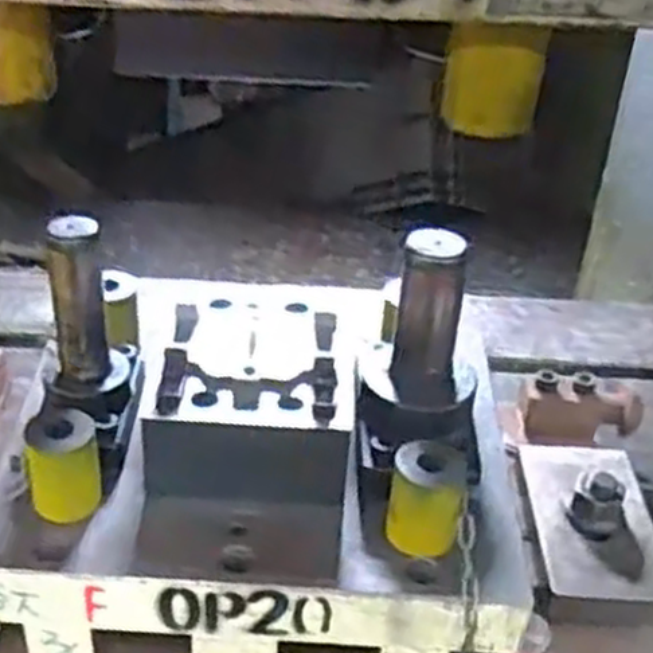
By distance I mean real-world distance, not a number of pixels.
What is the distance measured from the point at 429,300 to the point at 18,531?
0.284m

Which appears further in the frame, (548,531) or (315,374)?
(548,531)

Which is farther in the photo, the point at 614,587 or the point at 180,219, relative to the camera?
the point at 180,219

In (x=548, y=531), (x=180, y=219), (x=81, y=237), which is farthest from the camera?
(x=180, y=219)

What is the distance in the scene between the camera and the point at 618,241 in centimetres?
147.1

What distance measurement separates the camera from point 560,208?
248.5 cm

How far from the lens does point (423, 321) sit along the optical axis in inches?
25.73

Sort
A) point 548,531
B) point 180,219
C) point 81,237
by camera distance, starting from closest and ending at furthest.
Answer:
point 81,237, point 548,531, point 180,219

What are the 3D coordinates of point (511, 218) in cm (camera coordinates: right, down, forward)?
(42.7, -24.6, 250.2)

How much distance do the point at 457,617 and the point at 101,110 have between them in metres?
2.229

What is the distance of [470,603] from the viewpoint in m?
0.578

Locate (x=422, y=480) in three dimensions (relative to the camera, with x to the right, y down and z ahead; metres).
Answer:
(0.055, 0.089, 0.595)

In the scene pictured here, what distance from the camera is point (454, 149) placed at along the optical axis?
7.193ft

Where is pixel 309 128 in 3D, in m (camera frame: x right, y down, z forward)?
(-0.047, -0.498, 2.725)

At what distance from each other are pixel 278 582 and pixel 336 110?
2.232 meters

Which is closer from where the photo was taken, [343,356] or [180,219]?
[343,356]

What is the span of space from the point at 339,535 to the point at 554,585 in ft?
0.541

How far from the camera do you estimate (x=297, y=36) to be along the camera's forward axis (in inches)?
97.39

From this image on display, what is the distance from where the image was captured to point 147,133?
2655 mm

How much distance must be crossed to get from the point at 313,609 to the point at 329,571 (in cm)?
2.8

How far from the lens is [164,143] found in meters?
2.690

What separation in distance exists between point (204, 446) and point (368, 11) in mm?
363

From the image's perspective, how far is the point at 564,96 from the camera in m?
2.416
